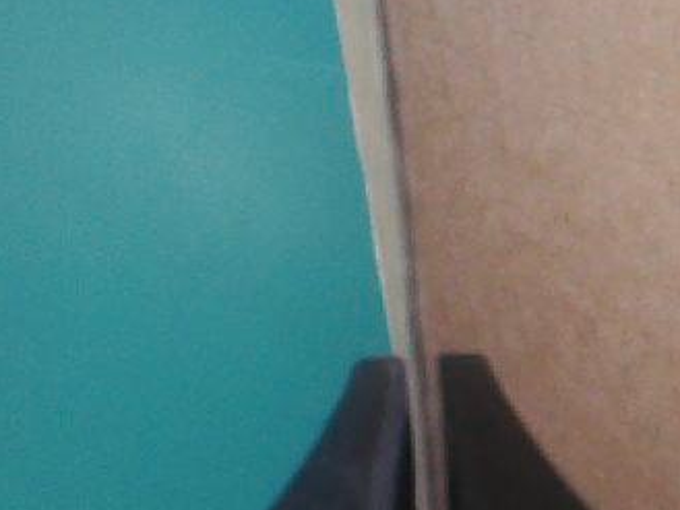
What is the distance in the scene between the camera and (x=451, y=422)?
99 millimetres

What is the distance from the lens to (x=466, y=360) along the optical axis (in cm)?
11.5

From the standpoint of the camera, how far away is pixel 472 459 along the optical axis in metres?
0.092

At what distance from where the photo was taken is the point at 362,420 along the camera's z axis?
10.1 centimetres

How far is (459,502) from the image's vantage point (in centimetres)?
8.7

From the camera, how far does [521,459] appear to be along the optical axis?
3.63 inches

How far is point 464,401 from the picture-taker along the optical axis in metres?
0.103
